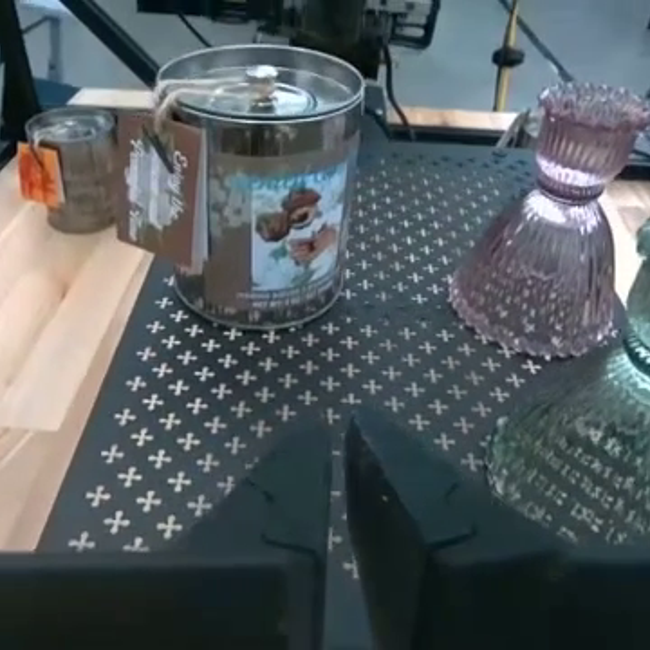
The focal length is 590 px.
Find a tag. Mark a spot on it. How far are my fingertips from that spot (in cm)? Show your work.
Where the fingertips would meet: pixel (340, 429), depth ≈ 10.9 cm
Tag: pixel (38, 159), depth ≈ 49.3 cm
Ahead = object depth − fingertip depth = 49.3 − 10.9 = 38.4 cm
Right of the fingertips ≈ -21.7 cm
Down from the fingertips ≈ -16.2 cm
Straight-line distance = √(ahead² + right² + down²) = √(38.4² + (-21.7)² + (-16.2)²) = 47.0 cm
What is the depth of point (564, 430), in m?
0.166
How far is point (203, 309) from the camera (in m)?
0.243
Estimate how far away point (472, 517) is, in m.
0.065
